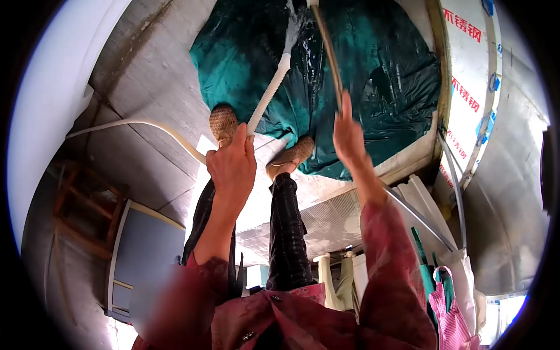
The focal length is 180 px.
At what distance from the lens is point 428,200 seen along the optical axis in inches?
28.77

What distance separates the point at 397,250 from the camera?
17.3 cm

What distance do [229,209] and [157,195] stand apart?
2.506ft

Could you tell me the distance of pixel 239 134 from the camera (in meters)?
0.281

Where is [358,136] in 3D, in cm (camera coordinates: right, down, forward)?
(16.0, -7.3, 34.2)

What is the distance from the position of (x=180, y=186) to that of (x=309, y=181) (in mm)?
618

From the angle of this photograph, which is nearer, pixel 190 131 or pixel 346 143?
pixel 346 143

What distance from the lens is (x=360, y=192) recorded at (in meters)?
0.307

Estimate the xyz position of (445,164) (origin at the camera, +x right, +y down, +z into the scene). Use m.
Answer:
(0.935, -0.043, 0.698)

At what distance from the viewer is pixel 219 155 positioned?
263 mm

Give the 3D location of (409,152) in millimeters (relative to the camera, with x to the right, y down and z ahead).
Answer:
(672, -101, 763)

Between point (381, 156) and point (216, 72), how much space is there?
779 millimetres

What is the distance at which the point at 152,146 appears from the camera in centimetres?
57.1

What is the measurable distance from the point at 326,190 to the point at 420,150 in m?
0.582

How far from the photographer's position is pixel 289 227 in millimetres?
501

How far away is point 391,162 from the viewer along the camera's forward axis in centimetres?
80.5

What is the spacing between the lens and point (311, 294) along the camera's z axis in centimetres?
36.3

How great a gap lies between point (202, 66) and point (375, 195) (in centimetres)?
50.0

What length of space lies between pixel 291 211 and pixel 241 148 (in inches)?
13.34
